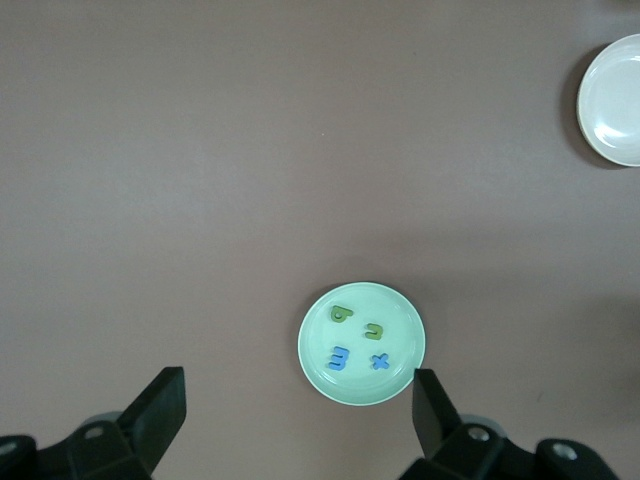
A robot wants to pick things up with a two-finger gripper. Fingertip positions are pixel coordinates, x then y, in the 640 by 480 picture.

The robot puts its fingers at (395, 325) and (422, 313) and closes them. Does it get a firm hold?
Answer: Yes

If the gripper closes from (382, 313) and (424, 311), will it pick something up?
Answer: No

